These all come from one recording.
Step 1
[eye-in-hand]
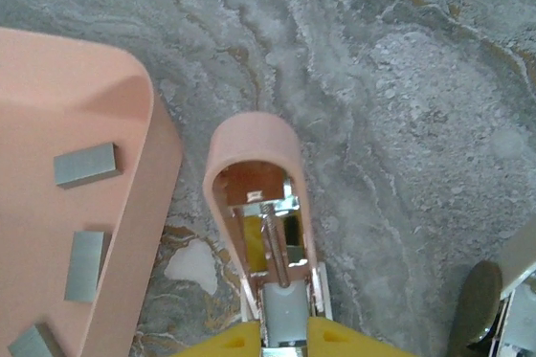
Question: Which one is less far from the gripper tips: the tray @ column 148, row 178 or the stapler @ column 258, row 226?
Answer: The stapler is nearest.

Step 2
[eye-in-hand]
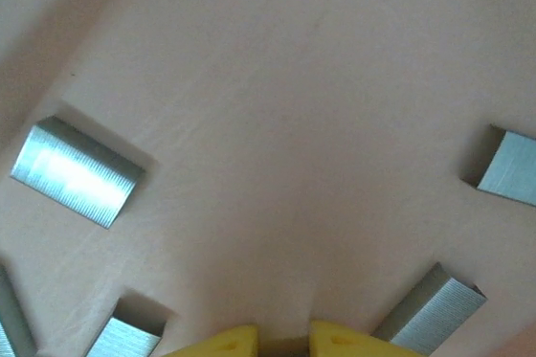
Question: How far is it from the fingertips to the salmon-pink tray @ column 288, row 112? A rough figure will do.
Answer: About 0.06 m.

